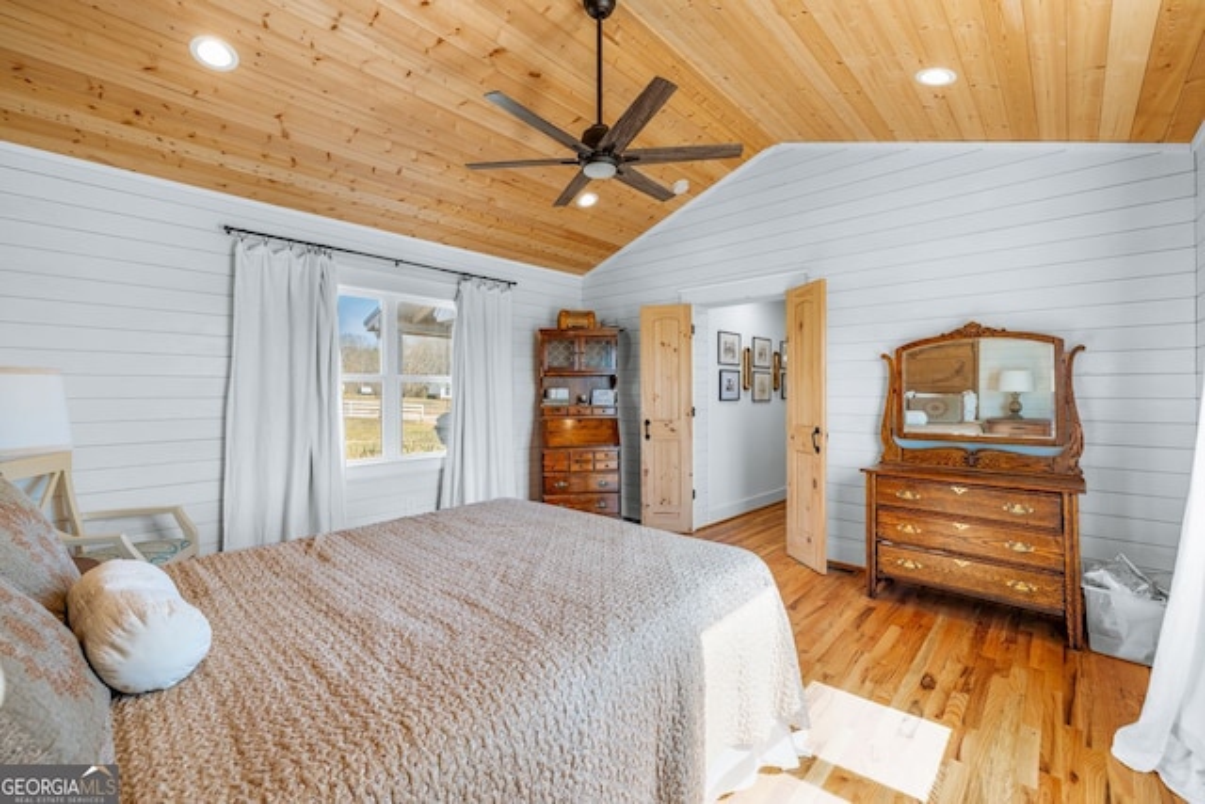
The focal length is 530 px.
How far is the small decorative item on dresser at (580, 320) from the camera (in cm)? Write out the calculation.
Endpoints: (556, 321), (598, 321)
True span ≈ 39.0 cm
Span in the image = 598 − 556 = 42 px
Depth = focal length × true span ÷ span in the image = 530 × 39.0 ÷ 42 = 492.1 cm
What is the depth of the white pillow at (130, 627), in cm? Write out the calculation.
Endpoints: (83, 572), (183, 680)
True span ≈ 28.6 cm
Span in the image = √((183 − 83)² + (680 − 572)²) = 147 px
Depth = focal length × true span ÷ span in the image = 530 × 28.6 ÷ 147 = 103.1 cm
